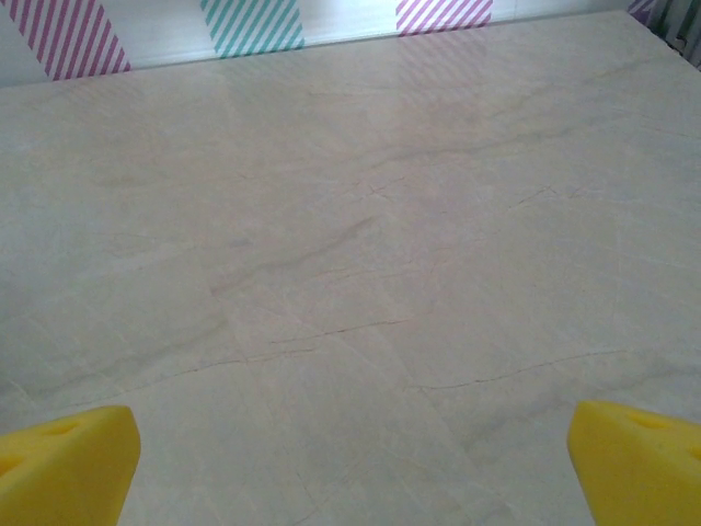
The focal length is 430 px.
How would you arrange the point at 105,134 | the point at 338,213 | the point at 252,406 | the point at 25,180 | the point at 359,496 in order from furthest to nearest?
1. the point at 105,134
2. the point at 25,180
3. the point at 338,213
4. the point at 252,406
5. the point at 359,496

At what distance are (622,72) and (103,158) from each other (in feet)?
1.285

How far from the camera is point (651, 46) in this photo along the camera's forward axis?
1.110 feet

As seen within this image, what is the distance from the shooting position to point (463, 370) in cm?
17.6

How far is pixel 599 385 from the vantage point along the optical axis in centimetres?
16.5

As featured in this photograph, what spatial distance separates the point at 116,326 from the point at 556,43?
393mm

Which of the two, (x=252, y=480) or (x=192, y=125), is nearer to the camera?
(x=252, y=480)

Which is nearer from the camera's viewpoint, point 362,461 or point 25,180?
point 362,461

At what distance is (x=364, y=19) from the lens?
15.68 inches

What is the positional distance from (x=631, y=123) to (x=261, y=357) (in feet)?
0.891

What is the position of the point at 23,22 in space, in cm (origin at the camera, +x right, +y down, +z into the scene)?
(-29.7, -22.3, 39.4)

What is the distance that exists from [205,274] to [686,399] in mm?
217

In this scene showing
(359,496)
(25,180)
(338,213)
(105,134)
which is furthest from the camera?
(105,134)

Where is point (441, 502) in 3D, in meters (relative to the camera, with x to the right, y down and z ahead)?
(0.033, 0.081, 0.145)

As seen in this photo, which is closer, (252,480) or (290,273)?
(252,480)

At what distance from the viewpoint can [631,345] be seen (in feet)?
0.572

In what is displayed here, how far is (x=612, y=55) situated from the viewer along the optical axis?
1.101 ft

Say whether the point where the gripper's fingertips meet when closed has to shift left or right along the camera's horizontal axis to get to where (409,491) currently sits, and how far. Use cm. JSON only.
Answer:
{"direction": "right", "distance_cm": 2.1}

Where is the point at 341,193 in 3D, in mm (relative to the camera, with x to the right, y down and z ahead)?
(-3, -43, 260)

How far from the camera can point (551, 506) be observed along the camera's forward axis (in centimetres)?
14.0

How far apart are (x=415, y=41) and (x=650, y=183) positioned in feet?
0.809

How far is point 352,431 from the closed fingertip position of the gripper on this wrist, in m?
0.077

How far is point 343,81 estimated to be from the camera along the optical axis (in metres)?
0.355

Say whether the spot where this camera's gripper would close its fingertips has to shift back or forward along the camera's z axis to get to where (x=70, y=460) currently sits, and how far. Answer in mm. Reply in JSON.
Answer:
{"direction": "back", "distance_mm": 20}

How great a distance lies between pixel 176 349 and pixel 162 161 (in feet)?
0.537

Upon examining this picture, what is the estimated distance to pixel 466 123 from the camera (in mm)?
295

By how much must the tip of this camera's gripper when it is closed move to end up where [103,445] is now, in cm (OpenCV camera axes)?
(-4.8, 0.0, -1.1)
